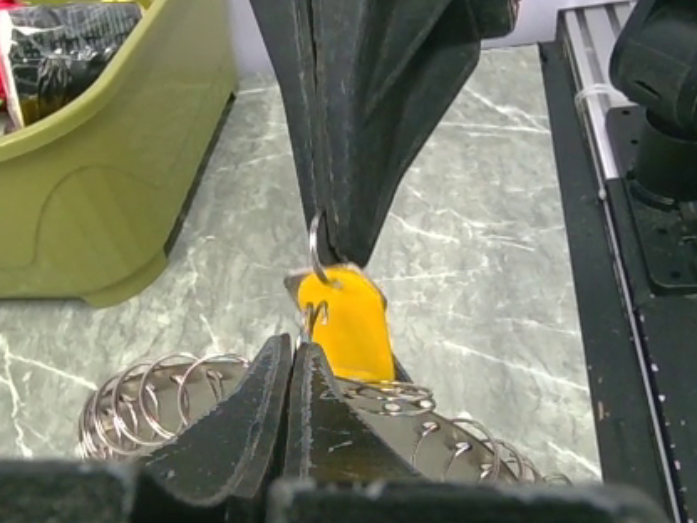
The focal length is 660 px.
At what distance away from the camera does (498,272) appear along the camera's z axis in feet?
1.529

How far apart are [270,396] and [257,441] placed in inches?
0.74

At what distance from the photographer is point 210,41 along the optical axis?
0.594 meters

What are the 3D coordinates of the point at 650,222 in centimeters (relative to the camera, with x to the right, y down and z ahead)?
(20.9, -2.7, 46.1)

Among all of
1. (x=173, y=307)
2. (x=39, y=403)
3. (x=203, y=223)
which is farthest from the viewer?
(x=203, y=223)

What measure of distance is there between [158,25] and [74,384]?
0.264 m

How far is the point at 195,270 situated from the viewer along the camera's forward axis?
0.518 m

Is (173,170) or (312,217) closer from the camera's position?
(312,217)

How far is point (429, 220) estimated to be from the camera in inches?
20.25

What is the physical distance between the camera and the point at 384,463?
0.265 ft

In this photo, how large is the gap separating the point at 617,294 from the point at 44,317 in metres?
0.425

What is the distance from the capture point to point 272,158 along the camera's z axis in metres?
0.604

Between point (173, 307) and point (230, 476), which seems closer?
point (230, 476)

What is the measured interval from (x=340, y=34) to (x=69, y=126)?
291 mm

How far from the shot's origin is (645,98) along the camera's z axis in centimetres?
41.5

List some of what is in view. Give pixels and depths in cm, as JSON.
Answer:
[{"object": "yellow-headed key", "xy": [354, 326], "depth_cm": 16.6}]

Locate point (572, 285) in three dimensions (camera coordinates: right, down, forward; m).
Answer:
(0.150, 0.017, 0.447)

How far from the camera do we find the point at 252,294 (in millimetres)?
490
